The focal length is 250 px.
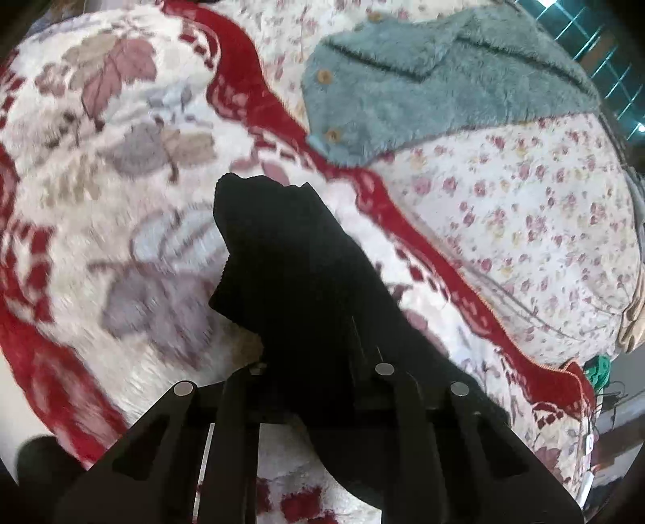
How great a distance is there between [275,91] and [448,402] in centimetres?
50.7

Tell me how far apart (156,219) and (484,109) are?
507 millimetres

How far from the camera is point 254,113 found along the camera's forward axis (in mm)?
341

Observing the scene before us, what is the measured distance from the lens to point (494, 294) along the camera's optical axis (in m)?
0.40

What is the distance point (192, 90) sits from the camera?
261 millimetres

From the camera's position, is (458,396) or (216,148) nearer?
(458,396)

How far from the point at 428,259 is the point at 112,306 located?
1.223 feet

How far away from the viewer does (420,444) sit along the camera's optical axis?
46mm

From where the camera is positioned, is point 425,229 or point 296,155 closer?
point 296,155

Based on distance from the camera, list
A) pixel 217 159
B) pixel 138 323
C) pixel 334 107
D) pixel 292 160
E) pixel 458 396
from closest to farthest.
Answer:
pixel 458 396 → pixel 138 323 → pixel 217 159 → pixel 292 160 → pixel 334 107

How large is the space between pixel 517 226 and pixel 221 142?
0.51 metres

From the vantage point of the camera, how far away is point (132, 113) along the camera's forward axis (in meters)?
0.20

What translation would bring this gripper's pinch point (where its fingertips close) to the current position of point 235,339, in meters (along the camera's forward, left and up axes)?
(0.006, 0.049, -0.010)

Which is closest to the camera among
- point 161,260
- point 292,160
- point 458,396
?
point 458,396

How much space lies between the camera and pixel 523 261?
1.207 ft

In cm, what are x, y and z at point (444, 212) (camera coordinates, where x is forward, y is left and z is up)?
(38.1, -21.5, 8.9)

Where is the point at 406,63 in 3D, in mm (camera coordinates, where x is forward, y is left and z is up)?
(296, -146, 337)

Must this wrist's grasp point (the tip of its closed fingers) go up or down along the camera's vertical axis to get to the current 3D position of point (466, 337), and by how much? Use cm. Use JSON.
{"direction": "down", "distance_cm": 6.4}

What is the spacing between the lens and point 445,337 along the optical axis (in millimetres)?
255

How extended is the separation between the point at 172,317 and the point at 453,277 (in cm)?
39.0

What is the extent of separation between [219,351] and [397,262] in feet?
0.72

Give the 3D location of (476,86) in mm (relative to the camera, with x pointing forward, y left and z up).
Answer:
(293, -282, 320)

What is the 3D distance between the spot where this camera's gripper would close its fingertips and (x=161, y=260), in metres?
0.11

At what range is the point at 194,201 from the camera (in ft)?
0.60

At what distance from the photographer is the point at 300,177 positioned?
0.28 m

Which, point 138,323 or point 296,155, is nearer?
point 138,323

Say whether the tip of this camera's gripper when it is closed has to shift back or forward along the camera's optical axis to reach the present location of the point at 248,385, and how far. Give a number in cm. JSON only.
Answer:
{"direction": "back", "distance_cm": 5.4}
